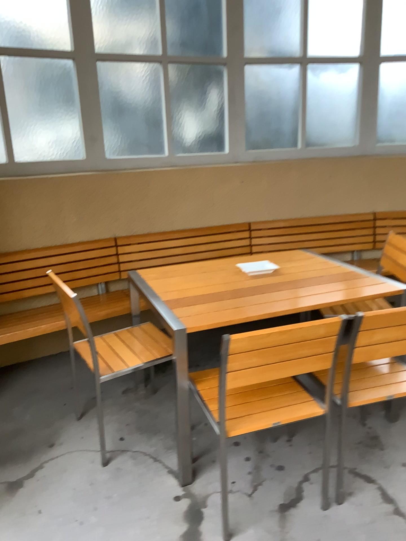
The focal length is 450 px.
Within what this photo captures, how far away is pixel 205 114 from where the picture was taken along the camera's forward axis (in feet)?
11.4

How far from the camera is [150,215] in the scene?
10.9 feet

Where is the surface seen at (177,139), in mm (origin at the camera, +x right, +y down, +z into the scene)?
(-189, -967, 3465)

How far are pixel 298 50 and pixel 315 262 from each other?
192 centimetres

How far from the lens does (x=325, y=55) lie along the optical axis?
357cm

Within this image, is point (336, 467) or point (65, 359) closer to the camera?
point (336, 467)

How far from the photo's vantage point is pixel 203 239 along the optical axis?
3432 mm

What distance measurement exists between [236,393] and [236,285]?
0.58m

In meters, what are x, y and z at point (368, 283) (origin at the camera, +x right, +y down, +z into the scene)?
(0.82, 0.09, 2.21)

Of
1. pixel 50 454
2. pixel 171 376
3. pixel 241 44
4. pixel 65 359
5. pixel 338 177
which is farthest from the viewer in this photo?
pixel 338 177

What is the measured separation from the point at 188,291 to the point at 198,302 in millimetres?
146

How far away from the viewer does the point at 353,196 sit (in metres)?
3.74

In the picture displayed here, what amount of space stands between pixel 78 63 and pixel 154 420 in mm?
2334

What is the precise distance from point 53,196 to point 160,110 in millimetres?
1053

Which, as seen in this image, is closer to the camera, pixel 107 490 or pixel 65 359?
pixel 107 490

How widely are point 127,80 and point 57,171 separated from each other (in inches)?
33.5

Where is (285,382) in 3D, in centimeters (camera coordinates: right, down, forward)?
(35, 49, 186)

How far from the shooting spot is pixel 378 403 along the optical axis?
7.80 feet

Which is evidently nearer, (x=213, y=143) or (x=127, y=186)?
(x=127, y=186)

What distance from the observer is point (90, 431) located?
7.50 feet

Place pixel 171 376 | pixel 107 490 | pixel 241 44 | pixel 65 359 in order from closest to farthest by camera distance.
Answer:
pixel 107 490, pixel 171 376, pixel 65 359, pixel 241 44

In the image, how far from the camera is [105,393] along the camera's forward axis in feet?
8.54

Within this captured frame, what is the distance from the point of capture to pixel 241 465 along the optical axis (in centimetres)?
204
